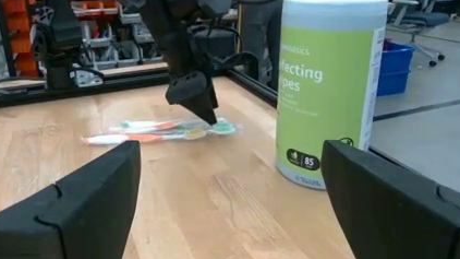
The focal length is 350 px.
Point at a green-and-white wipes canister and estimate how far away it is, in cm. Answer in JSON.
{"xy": [334, 21], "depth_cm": 33.6}
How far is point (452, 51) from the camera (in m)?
4.147
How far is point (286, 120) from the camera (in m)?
0.410
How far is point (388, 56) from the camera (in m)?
2.795
